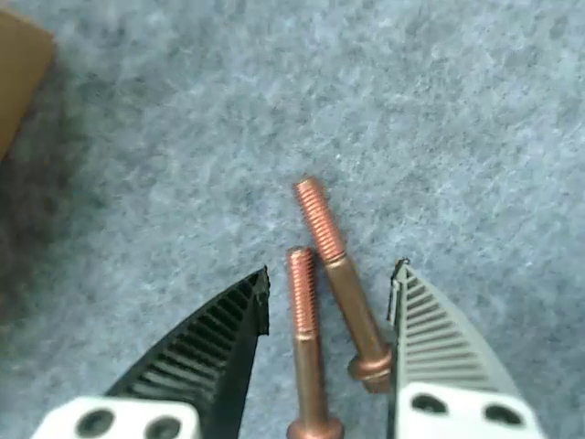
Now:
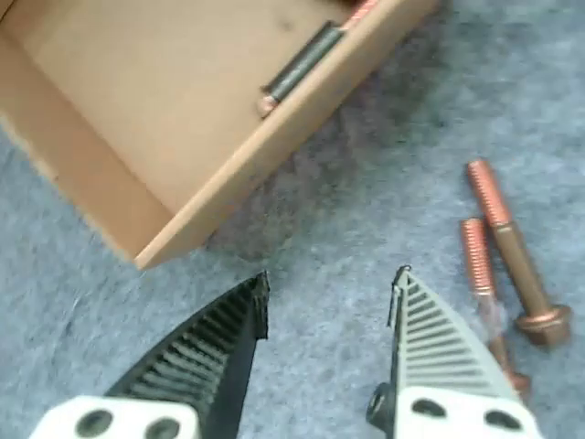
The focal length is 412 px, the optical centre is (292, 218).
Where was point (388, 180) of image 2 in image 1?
[67, 277]
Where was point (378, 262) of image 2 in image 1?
[89, 367]
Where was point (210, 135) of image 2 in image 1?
out of view
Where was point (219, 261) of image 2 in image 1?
out of view
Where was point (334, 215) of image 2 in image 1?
[25, 327]
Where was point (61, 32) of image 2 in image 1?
out of view
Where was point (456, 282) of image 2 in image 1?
hidden
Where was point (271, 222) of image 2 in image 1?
out of view
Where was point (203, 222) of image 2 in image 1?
out of view
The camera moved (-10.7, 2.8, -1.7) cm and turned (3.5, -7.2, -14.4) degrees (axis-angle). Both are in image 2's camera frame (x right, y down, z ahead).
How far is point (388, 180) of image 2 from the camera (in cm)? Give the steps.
Same point in image 1: (67, 277)
Lens distortion: small
Corrected for the turn = (67, 277) rotated by (-3.5, 7.2, 14.4) degrees = (119, 250)
Disparity in x = 119 − 388 = -269 px
Pixels from centre = 119 − 292 = -173 px
Depth = (focal length × move right − pixels from centre × move ahead) ÷ disparity = (412 × (-10.7) − (-173) × (-1.7)) ÷ (-269) = (-4408.4 − 294.1) ÷ (-269) = -4702.5 ÷ (-269) = 17.5 cm
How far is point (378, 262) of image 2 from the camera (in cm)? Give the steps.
Same point in image 1: (89, 367)
Lens distortion: small
Corrected for the turn = (89, 367) rotated by (-3.5, 7.2, 14.4) degrees = (114, 339)
Disparity in x = 114 − 378 = -264 px
Pixels from centre = 114 − 292 = -178 px
Depth = (focal length × move right − pixels from centre × move ahead) ÷ disparity = (412 × (-10.7) − (-178) × (-1.7)) ÷ (-264) = (-4408.4 − 302.6) ÷ (-264) = -4711 ÷ (-264) = 17.8 cm
